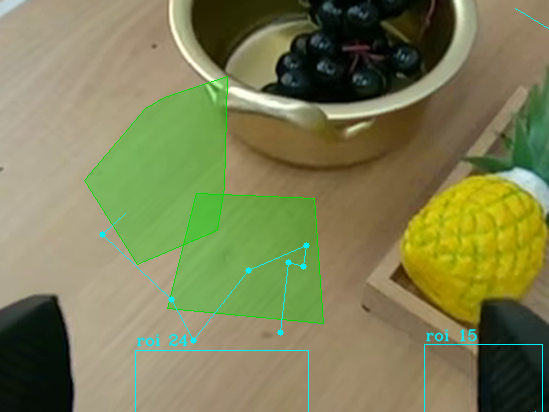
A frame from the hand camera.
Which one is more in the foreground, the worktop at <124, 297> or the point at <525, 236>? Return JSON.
{"estimate": "point at <525, 236>"}
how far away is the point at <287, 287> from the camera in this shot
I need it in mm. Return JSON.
{"estimate_mm": 376}
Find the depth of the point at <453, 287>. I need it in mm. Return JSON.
{"estimate_mm": 316}
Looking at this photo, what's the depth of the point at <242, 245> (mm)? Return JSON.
{"estimate_mm": 391}
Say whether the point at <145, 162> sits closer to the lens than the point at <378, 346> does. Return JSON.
{"estimate": false}
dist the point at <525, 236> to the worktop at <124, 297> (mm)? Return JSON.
{"estimate_mm": 194}
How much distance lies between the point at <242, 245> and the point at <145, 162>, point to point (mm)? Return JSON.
{"estimate_mm": 79}
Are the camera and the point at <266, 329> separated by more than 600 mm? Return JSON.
{"estimate": false}
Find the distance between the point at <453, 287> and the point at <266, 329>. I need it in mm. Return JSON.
{"estimate_mm": 96}
